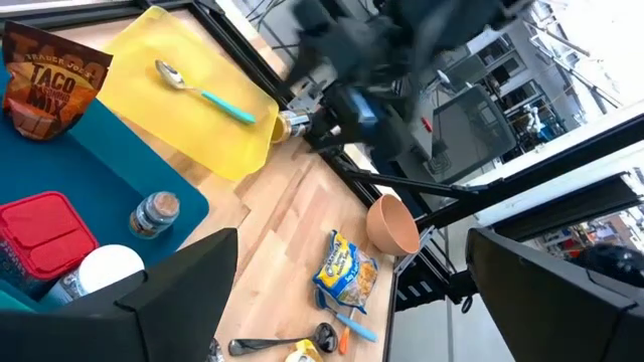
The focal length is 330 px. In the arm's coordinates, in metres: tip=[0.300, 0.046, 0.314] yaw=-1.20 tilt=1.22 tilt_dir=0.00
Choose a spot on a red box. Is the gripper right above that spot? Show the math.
Red box: pixel (40, 236)
Where the gripper would land: below the picture
Error right in the picture ≈ -0.080 m
Error up in the picture ≈ 0.075 m
Picture right, in the arm's axes = (cos(yaw), sin(yaw)) = (cos(-1.20), sin(-1.20)) = (0.362, -0.932)
Picture up, in the arm's axes = (-sin(yaw), cos(yaw)) = (0.932, 0.362)
Move = error right · picture right + error up · picture up = -0.080 · (0.362, -0.932) + 0.075 · (0.932, 0.362) = (0.041, 0.102) m
Goal = tip + move = (0.300, 0.046) + (0.041, 0.102) = (0.341, 0.148) m
Length of the move = √(0.041² + 0.102²) = 0.110 m
Lined up (within 0.02 m)? 0.110 ≥ 0.02, so no
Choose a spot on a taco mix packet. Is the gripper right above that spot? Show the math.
Taco mix packet: pixel (45, 85)
Where the gripper would land: below the picture
Error right in the picture ≈ -0.147 m
Error up in the picture ≈ 0.224 m
Picture right, in the arm's axes = (cos(yaw), sin(yaw)) = (cos(-1.20), sin(-1.20)) = (0.362, -0.932)
Picture up, in the arm's axes = (-sin(yaw), cos(yaw)) = (0.932, 0.362)
Move = error right · picture right + error up · picture up = -0.147 · (0.362, -0.932) + 0.224 · (0.932, 0.362) = (0.156, 0.218) m
Goal = tip + move = (0.300, 0.046) + (0.156, 0.218) = (0.456, 0.264) m
Length of the move = √(0.156² + 0.218²) = 0.268 m
Lined up (within 0.02 m)? 0.268 ≥ 0.02, so no
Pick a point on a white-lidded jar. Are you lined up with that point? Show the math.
White-lidded jar: pixel (109, 267)
Where the gripper would land: below the picture
Error right in the picture ≈ -0.031 m
Error up in the picture ≈ 0.057 m
Picture right, in the arm's axes = (cos(yaw), sin(yaw)) = (cos(-1.20), sin(-1.20)) = (0.362, -0.932)
Picture up, in the arm's axes = (-sin(yaw), cos(yaw)) = (0.932, 0.362)
Move = error right · picture right + error up · picture up = -0.031 · (0.362, -0.932) + 0.057 · (0.932, 0.362) = (0.042, 0.050) m
Goal = tip + move = (0.300, 0.046) + (0.042, 0.050) = (0.342, 0.096) m
Length of the move = √(0.042² + 0.050²) = 0.065 m
Lined up (within 0.02 m)? 0.065 ≥ 0.02, so no
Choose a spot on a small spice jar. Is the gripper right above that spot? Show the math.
Small spice jar: pixel (154, 213)
Where the gripper would land: below the picture
Error right in the picture ≈ -0.004 m
Error up in the picture ≈ 0.152 m
Picture right, in the arm's axes = (cos(yaw), sin(yaw)) = (cos(-1.20), sin(-1.20)) = (0.362, -0.932)
Picture up, in the arm's axes = (-sin(yaw), cos(yaw)) = (0.932, 0.362)
Move = error right · picture right + error up · picture up = -0.004 · (0.362, -0.932) + 0.152 · (0.932, 0.362) = (0.140, 0.059) m
Goal = tip + move = (0.300, 0.046) + (0.140, 0.059) = (0.440, 0.105) m
Length of the move = √(0.140² + 0.059²) = 0.152 m
Lined up (within 0.02 m)? 0.152 ≥ 0.02, so no
